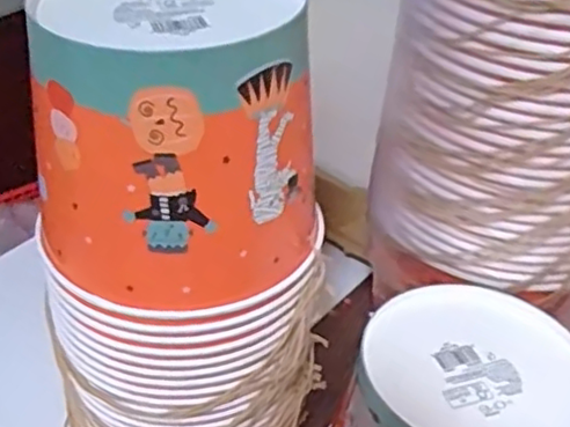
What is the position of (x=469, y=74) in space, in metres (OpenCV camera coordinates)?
(0.100, -0.075, 0.403)

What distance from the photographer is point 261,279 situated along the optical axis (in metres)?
0.364

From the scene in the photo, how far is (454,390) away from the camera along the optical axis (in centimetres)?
40.2

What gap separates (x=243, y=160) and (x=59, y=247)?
0.115 m

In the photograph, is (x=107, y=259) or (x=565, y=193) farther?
(x=565, y=193)

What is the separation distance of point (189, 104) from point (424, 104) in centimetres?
18.0

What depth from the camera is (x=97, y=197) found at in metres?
0.327

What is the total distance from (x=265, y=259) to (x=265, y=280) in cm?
1.2

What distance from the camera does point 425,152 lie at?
442 millimetres

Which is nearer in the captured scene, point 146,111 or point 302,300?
point 146,111

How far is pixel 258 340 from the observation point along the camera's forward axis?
15.04 inches

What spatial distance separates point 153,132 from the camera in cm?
30.3

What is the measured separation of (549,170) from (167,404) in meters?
0.253

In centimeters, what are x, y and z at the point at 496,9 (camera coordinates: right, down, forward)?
(10.5, -10.2, 37.6)

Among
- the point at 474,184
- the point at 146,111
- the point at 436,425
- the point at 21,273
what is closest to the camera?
the point at 146,111

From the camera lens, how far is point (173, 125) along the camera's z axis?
30.5cm

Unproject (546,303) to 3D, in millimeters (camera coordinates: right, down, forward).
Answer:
(173, 61, 482)

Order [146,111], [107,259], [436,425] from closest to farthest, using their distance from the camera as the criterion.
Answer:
[146,111], [107,259], [436,425]

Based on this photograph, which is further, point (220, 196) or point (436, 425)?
point (436, 425)

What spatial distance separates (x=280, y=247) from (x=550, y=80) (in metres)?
0.162

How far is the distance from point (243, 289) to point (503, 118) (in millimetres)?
173

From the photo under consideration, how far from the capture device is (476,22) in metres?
0.386

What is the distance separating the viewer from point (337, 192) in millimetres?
680
